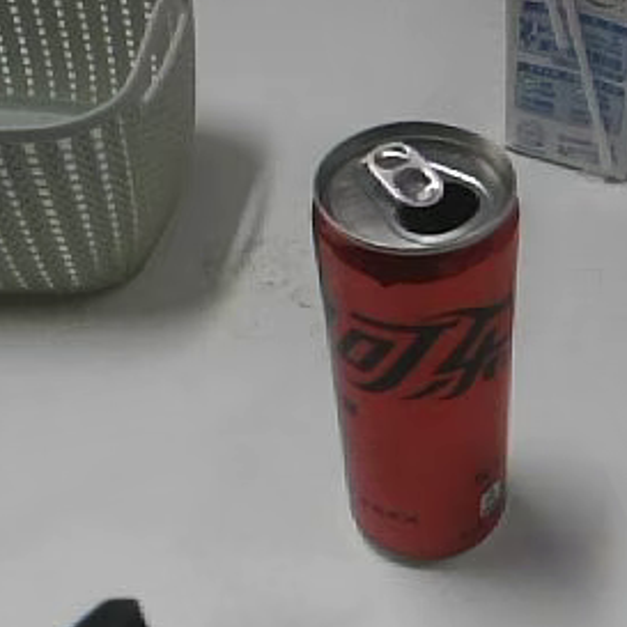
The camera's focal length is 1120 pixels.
Q: Is the can seen at (414, 198)'s width under 0.9 in? Return a boolean.
A: false
